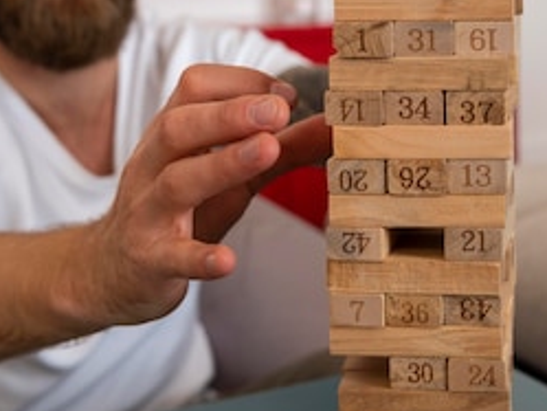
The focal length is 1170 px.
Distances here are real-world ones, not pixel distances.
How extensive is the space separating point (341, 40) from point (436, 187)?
95mm

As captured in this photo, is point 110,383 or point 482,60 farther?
point 110,383

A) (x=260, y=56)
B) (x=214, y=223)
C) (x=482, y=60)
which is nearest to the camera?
(x=482, y=60)

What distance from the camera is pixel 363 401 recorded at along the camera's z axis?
0.67m

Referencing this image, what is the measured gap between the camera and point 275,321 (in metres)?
1.50

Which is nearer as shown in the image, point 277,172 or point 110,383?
point 277,172

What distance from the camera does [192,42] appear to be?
4.14 feet

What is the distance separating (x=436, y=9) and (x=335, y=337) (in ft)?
0.63

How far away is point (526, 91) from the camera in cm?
347

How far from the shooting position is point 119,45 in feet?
4.22

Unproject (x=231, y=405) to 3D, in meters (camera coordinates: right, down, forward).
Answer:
(-0.04, 0.18, 1.06)

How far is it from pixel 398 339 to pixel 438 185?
0.09 m

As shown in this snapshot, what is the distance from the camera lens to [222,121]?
660mm

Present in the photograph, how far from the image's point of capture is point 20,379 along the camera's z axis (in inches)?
47.2

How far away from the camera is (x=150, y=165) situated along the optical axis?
706 mm

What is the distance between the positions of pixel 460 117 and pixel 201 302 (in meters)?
0.93

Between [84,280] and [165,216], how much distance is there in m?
0.12

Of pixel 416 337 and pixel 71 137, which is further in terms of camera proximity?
pixel 71 137

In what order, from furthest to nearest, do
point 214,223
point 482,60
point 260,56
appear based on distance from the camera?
point 260,56
point 214,223
point 482,60

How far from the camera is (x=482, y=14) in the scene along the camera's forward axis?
24.2 inches

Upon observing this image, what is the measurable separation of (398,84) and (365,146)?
4 centimetres

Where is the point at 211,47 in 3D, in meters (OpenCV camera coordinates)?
(-0.06, -0.17, 1.23)

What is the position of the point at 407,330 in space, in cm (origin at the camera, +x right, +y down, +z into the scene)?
(7, 7, 65)
